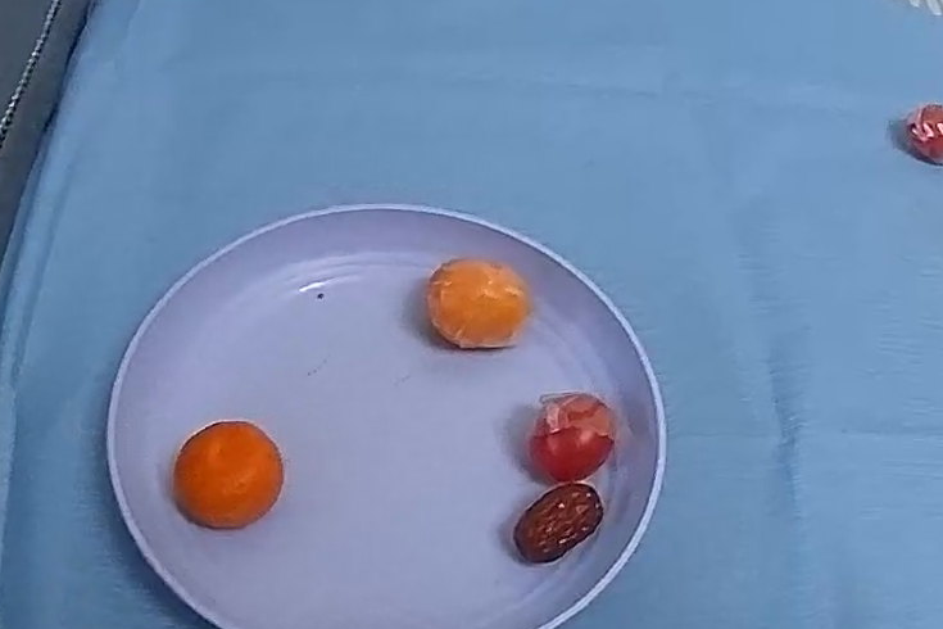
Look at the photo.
**Question:** Split the photo with one vertical cut so the red fruit seen at x=571, y=442 and the orange fruit seen at x=230, y=465 land in different parts: is the orange fruit seen at x=230, y=465 in the left or right part? Return JSON.
**Answer:** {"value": "left"}

**Question:** After a left-right flip of the image, is the orange fruit seen at x=230, y=465 to the right or left of the red fruit seen at x=571, y=442? Return JSON.
**Answer:** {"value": "right"}

